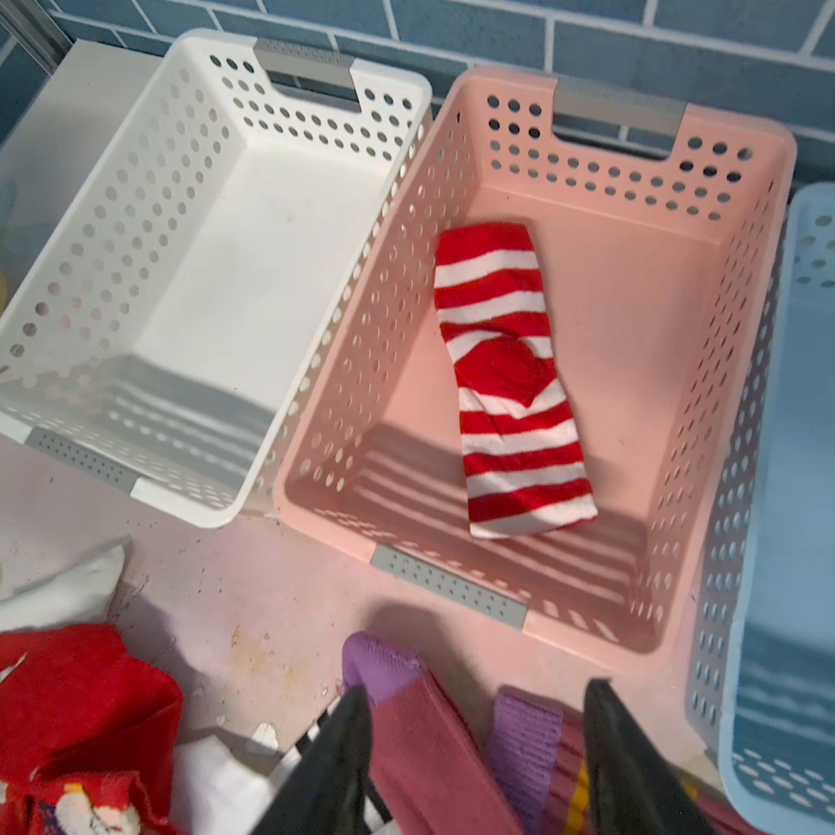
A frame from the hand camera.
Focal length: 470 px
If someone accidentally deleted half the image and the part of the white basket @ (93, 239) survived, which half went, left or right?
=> Right
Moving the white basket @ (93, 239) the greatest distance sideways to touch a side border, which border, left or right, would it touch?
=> Right
